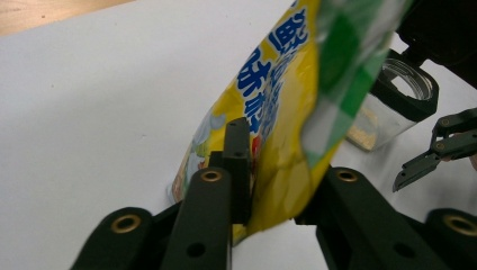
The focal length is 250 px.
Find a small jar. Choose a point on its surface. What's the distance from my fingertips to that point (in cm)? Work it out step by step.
Where the fingertips would meet: at (260, 139), depth ≈ 11.2 cm
Small jar: at (399, 104), depth ≈ 22.8 cm
Ahead = object depth - fingertip depth = 22.8 - 11.2 = 11.6 cm
Right of the fingertips ≈ 14.2 cm
Down from the fingertips ≈ -3.1 cm
Distance = √(ahead² + right² + down²) = √(11.6² + 14.2² + (-3.1)²) = 18.6 cm
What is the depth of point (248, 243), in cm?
19.6
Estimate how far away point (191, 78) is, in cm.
26.8
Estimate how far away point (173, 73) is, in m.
0.263
